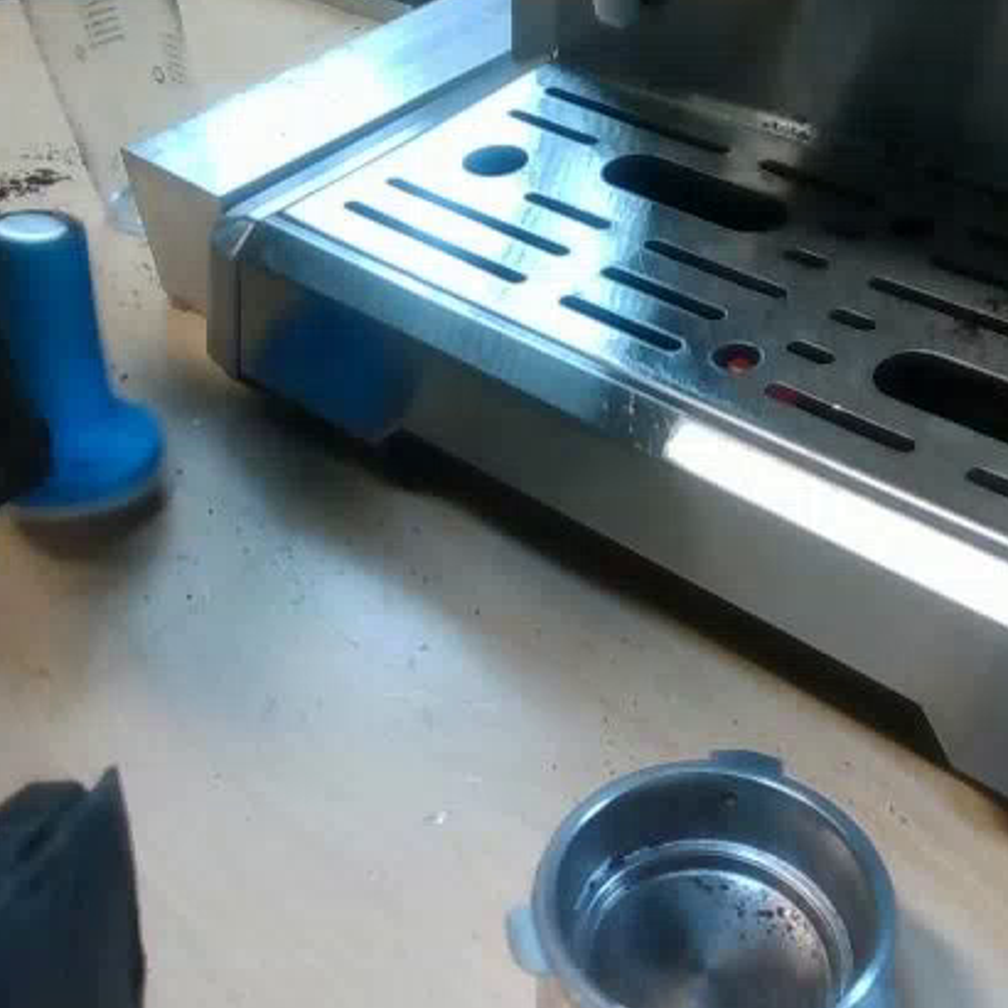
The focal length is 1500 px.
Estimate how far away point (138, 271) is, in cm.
49.5
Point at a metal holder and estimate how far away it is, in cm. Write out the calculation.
Pixel: (714, 903)
Edges: (510, 918), (896, 918)
Size in pixels = 896 - 510 = 386 px
Physical size ~ 6.6 cm
Depth = focal length * physical size / size in pixels = 1500 * 6.6 / 386 = 25.6 cm
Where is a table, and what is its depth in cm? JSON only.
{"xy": [350, 669], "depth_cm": 35.0}
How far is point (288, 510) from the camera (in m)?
0.40
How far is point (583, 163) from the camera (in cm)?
40.7
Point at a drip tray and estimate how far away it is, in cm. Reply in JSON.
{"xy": [768, 328], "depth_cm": 34.0}
